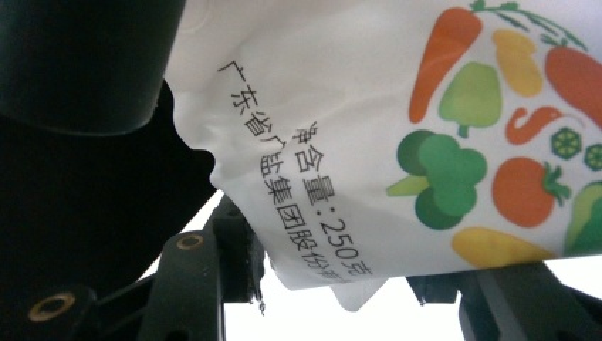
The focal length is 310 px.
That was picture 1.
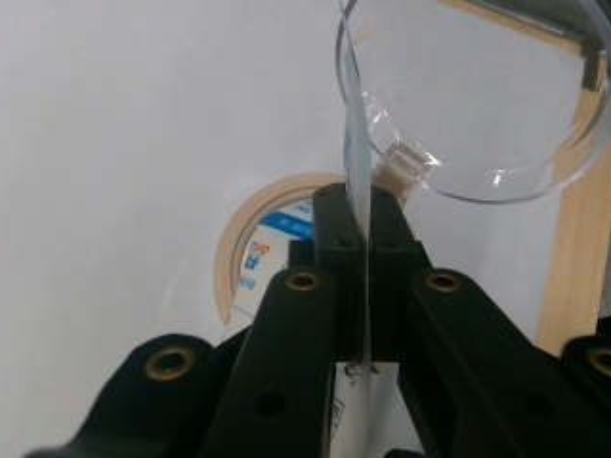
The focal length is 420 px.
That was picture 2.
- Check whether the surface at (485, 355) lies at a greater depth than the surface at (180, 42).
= no
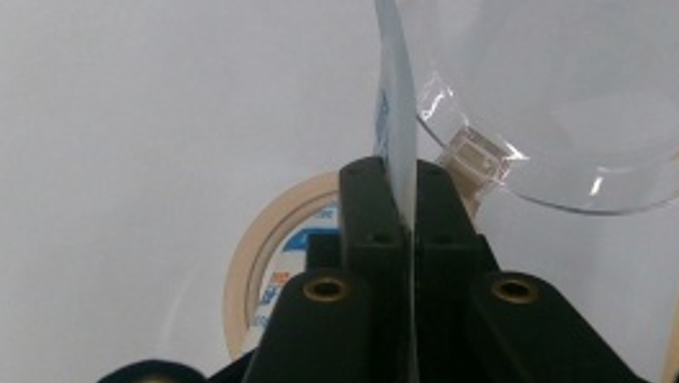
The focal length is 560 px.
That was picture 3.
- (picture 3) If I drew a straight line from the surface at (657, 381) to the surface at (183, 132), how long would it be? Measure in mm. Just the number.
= 246
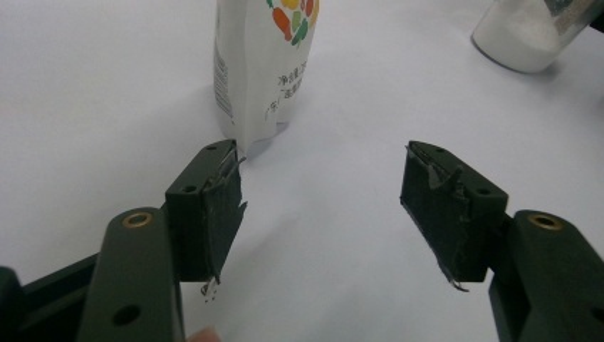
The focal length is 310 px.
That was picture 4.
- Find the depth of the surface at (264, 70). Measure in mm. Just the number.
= 135
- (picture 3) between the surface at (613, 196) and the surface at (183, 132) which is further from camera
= surface at (183, 132)
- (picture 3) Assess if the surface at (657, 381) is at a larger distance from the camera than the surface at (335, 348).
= yes
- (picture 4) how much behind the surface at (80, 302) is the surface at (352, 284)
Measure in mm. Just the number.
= 71
